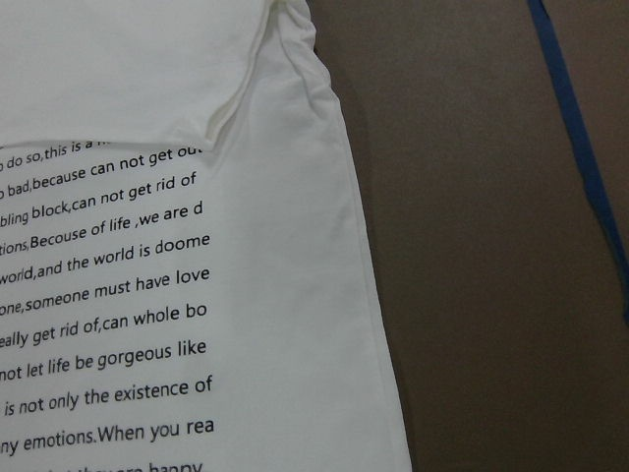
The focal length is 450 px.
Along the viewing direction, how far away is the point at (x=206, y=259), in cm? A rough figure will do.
29 cm.
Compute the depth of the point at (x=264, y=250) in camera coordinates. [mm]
282 mm.
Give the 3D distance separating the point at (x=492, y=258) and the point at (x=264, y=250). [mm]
133 mm.
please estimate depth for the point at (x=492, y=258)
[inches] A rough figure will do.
10 in.
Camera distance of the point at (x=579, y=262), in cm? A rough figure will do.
24 cm.
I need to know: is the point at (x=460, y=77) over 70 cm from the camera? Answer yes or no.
No.
